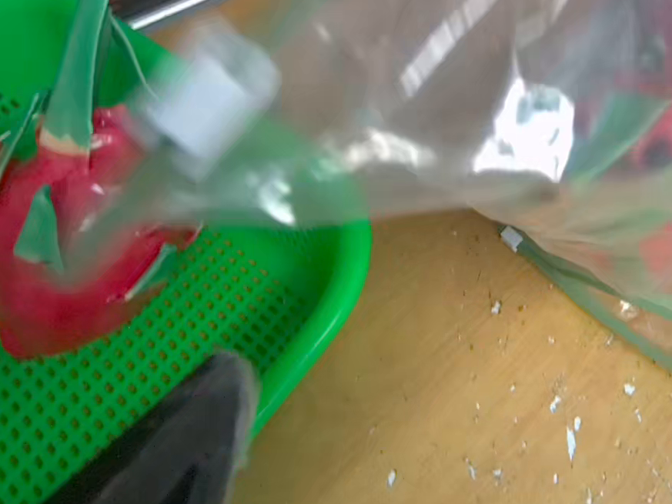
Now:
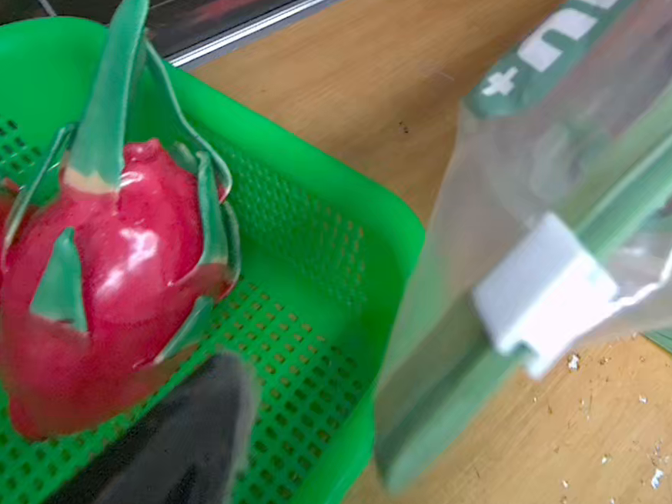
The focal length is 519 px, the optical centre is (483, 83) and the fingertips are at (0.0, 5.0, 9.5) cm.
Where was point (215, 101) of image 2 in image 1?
[178, 68]
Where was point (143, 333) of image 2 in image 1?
[114, 274]
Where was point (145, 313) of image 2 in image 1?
[115, 257]
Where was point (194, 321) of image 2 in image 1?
[160, 263]
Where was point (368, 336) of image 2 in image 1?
[314, 279]
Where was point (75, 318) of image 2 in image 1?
[53, 260]
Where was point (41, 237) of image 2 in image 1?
[21, 190]
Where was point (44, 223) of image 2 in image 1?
[23, 178]
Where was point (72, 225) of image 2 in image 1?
[49, 181]
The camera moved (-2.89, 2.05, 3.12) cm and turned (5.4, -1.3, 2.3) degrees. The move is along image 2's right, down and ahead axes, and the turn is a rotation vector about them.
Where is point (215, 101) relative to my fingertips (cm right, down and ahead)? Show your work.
Same point in image 1: (178, 68)
Lens distortion: small, but non-square pixels can throw off triangulation
Depth by eye: about 29.0 cm
Right of the camera: about -15.1 cm
Down from the camera: about 0.9 cm
Offset = (right, down, depth) - fingertips = (-15.1, 0.9, 29.0) - (0.0, 5.0, 9.5) = (-15.1, -4.1, 19.5) cm
Between the fingers? no
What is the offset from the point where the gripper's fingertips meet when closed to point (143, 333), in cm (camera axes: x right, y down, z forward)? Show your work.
Same point in image 1: (114, 274)
Lens distortion: small
With the camera's turn undone = (114, 274) rotated by (-5.4, 1.3, -2.3) degrees = (126, 343)
Shift in x = 126 - 143 = -17 px
Pixels from centre = 126 - 483 = -357 px
Depth = (focal length * move right - pixels from centre * move ahead) / shift = (519 * (-2.89) - (-357) * 3.12) / (-17) = (-1499.91 - (-1113.84)) / (-17) = -386.07 / (-17) = 22.7 cm
Right of the camera: about -15.0 cm
Down from the camera: about 10.3 cm
Offset = (right, down, depth) - fingertips = (-15.0, 10.3, 22.7) - (0.0, 5.0, 9.5) = (-15.0, 5.3, 13.2) cm
Between the fingers? no
